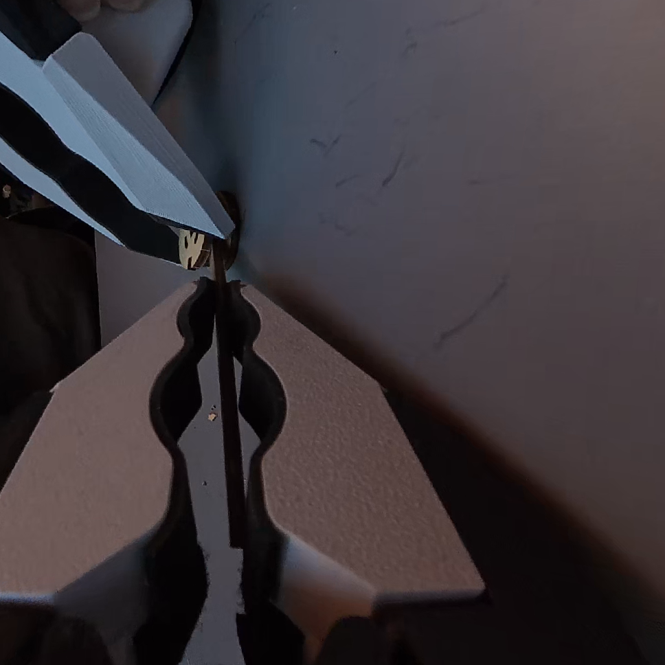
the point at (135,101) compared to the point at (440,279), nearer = point at (440,279)
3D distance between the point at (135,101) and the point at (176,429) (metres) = 0.084
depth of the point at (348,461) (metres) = 0.084
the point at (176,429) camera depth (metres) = 0.104
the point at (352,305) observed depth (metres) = 0.124
